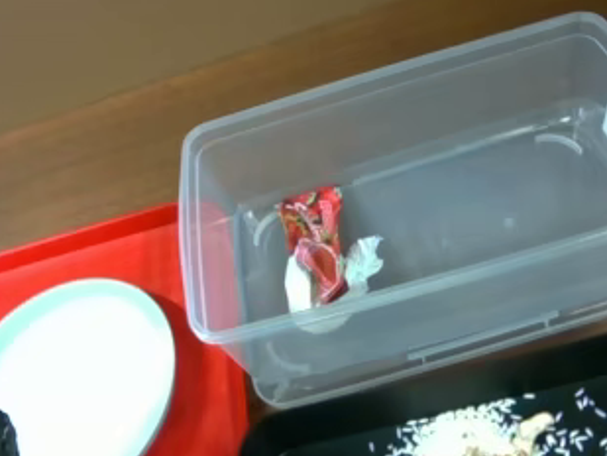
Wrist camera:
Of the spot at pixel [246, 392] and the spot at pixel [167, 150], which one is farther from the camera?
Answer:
the spot at pixel [167, 150]
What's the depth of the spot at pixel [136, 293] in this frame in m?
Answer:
approximately 0.497 metres
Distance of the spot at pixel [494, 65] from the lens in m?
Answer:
approximately 0.458 metres
